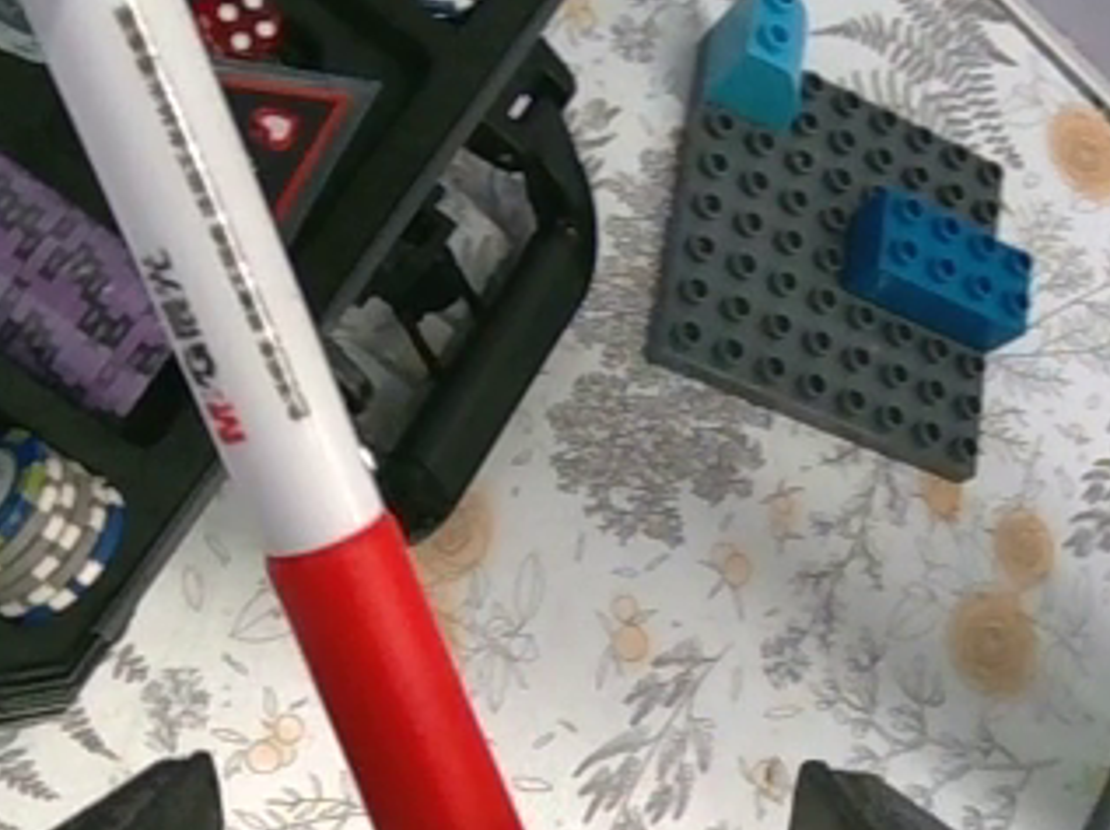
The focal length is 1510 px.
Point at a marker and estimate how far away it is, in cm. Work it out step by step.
Position in the image: (197, 250)
Edges: (206, 429), (332, 377)
Apparent size = √((332 − 206)² + (429 − 377)²) = 136 px
Real size ≈ 1.0 cm
Distance = focal length × real size ÷ apparent size = 1510 × 1.0 ÷ 136 = 11.1 cm
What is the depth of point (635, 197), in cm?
49.9
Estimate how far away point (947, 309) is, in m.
0.52
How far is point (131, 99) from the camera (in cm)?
10.2
